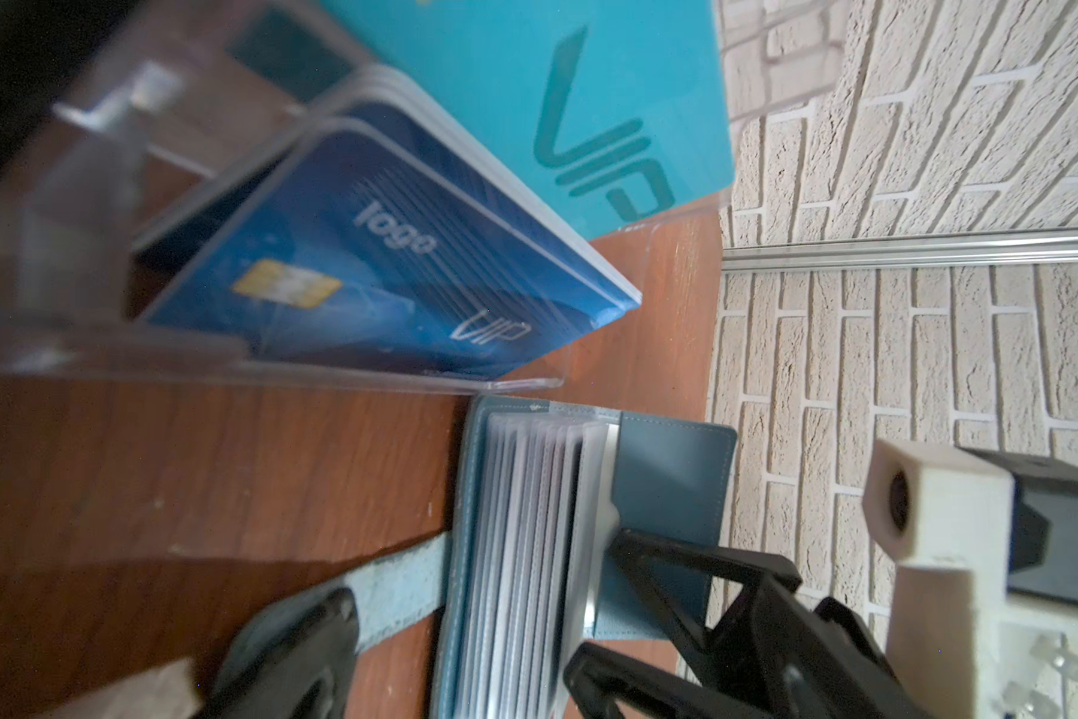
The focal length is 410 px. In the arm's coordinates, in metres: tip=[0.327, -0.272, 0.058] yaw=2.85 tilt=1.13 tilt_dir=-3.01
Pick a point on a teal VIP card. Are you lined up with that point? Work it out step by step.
Teal VIP card: pixel (554, 94)
Spot straight below the gripper: (411, 561)
Error right in the image ≈ -0.020 m, ignoring height (the point only appears right of the landing spot because of the viewpoint)
Error up in the image ≈ 0.094 m
Image right, in the arm's axes = (cos(yaw), sin(yaw)) = (cos(2.85), sin(2.85)) = (-0.958, 0.287)
Image up, in the arm's axes = (-sin(yaw), cos(yaw)) = (-0.287, -0.958)
Move = error right × image right + error up × image up = -0.020 × (-0.958, 0.287) + 0.094 × (-0.287, -0.958) = (-0.008, -0.096) m
Target = tip + move = (0.327, -0.272) + (-0.008, -0.096) = (0.319, -0.368) m
Length of the move = √((-0.008)² + (-0.096)²) = 0.096 m
Lined up (within 0.02 m)? 0.096 ≥ 0.02, so no
